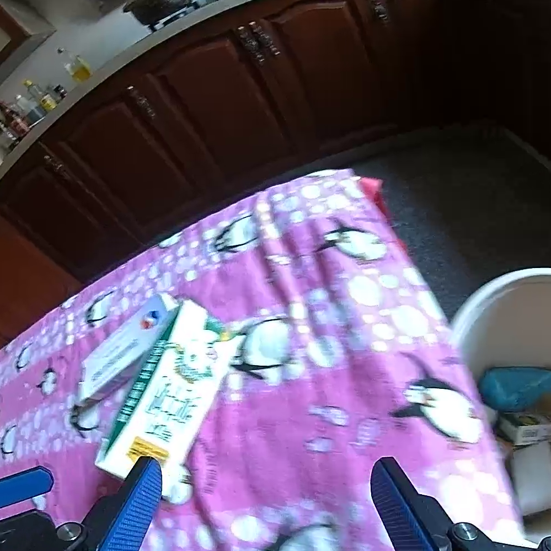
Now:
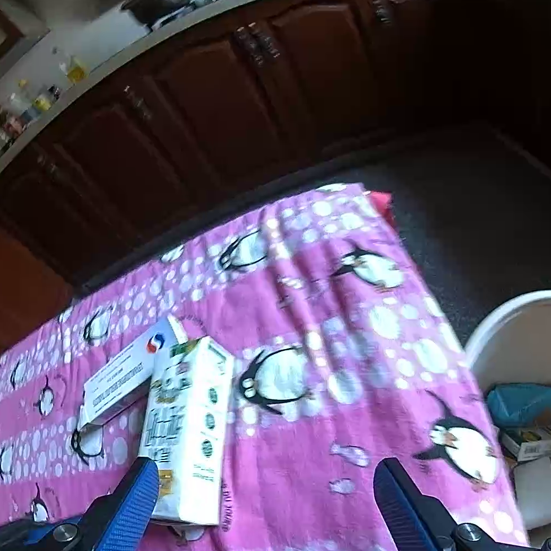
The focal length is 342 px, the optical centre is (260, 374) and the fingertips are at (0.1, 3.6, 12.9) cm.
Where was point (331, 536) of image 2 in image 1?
[308, 495]
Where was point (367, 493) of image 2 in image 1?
[344, 451]
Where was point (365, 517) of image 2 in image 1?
[341, 473]
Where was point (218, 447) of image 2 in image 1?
[205, 413]
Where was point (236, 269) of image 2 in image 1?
[229, 250]
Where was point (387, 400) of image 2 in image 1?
[364, 362]
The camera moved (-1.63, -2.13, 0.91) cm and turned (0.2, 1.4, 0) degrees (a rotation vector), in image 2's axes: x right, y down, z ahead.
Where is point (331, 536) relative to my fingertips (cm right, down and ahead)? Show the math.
Match in image 1: (308, 495)
Lens distortion: too large to triangulate
Depth by eye ≈ 16.6 cm
Right of the camera ≈ 3.8 cm
Down from the camera ≈ 8.7 cm
From the fingertips = (right, down, depth) − fingertips = (3.8, 8.7, 16.6) − (0.1, 3.6, 12.9) = (3.7, 5.1, 3.7) cm
Between the fingers? no
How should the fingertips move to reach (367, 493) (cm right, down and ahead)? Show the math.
Match in image 1: (344, 451)
Lens distortion: too large to triangulate
Depth by eye ≈ 16.7 cm
Right of the camera ≈ 5.6 cm
Down from the camera ≈ 6.3 cm
From the fingertips = (right, down, depth) − fingertips = (5.6, 6.3, 16.7) − (0.1, 3.6, 12.9) = (5.5, 2.7, 3.8) cm
Between the fingers? no
